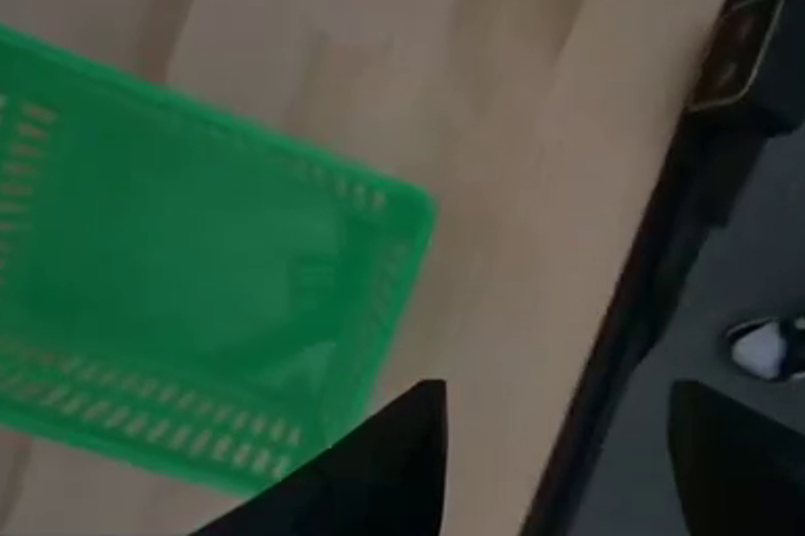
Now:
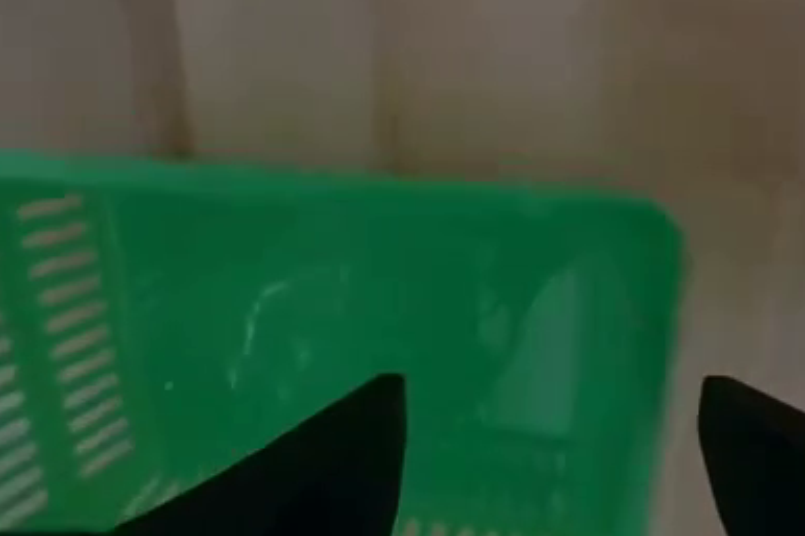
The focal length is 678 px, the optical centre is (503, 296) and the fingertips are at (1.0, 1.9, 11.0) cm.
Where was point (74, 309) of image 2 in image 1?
[15, 181]
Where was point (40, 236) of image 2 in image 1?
[29, 127]
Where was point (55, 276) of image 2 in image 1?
[20, 155]
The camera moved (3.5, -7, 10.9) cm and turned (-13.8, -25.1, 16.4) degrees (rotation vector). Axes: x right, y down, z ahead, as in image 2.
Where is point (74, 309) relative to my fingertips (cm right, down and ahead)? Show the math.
In image 1: (15, 181)
Lens distortion: small
With the camera's turn undone = (15, 181) rotated by (13.8, 25.1, -16.4) degrees = (331, 129)
Parallax in x = 331 − 74 = 257 px
Pixels from centre = 331 − 503 = -172 px
Depth = (focal length × move right − pixels from centre × move ahead) / parallax = (678 × 3.5 − (-172) × 10.9) / 257 = (2373 − (-1874.8)) / 257 = 4247.8 / 257 = 16.5 cm
Right of the camera ≈ -10.6 cm
Down from the camera ≈ 0.3 cm
From the fingertips = (right, down, depth) − fingertips = (-10.6, 0.3, 16.5) − (1.0, 1.9, 11.0) = (-11.6, -1.6, 5.5) cm
Would the fingertips close on that exact spot? no
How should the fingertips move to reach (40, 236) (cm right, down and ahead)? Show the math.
In image 1: (29, 127)
Lens distortion: small
With the camera's turn undone = (29, 127) rotated by (13.8, 25.1, -16.4) degrees = (323, 79)
Parallax in x = 323 − 40 = 283 px
Pixels from centre = 323 − 503 = -180 px
Depth = (focal length × move right − pixels from centre × move ahead) / parallax = (678 × 3.5 − (-180) × 10.9) / 283 = (2373 − (-1962)) / 283 = 4335 / 283 = 15.3 cm
Right of the camera ≈ -10.6 cm
Down from the camera ≈ -1.4 cm
From the fingertips = (right, down, depth) − fingertips = (-10.6, -1.4, 15.3) − (1.0, 1.9, 11.0) = (-11.6, -3.3, 4.3) cm
Would the fingertips close on that exact spot? no
